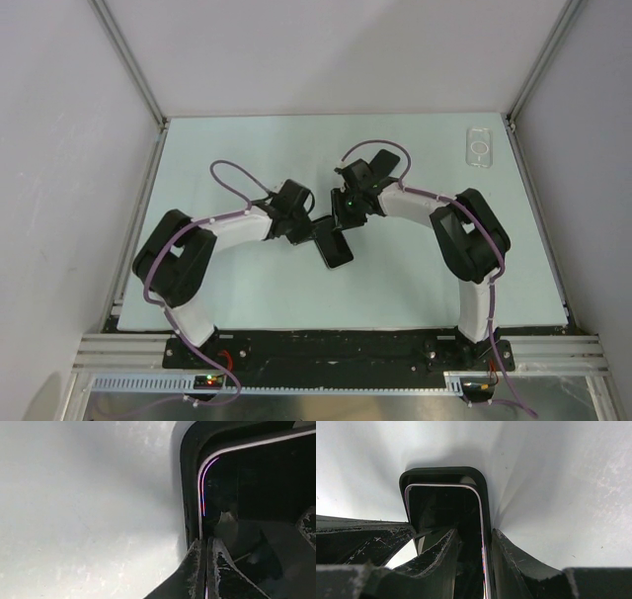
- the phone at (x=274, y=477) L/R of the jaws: Right
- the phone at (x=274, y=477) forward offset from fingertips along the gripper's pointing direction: 2.6 cm
